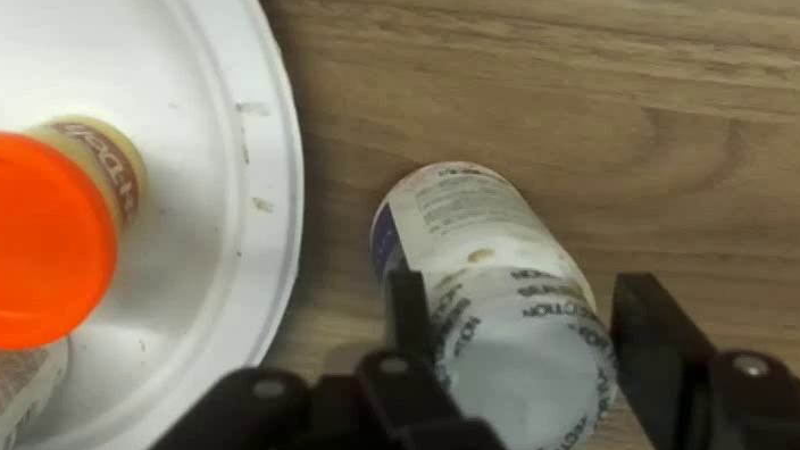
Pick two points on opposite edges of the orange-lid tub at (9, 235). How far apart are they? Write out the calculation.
Real size: about 5.1 cm
Edges: (3, 132), (40, 348)
Apparent size = sqrt((40 - 3)^2 + (348 - 132)^2) = 219 px
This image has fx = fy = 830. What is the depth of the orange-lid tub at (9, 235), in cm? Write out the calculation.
Depth = focal length * real size / apparent size = 830 * 5.1 / 219 = 19.3 cm
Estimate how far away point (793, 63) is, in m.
0.230
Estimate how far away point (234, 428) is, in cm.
10.8
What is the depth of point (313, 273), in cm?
25.1
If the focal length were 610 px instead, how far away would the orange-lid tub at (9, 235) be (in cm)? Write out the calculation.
Depth = focal length * real size / apparent size = 610 * 5.1 / 219 = 14.2 cm
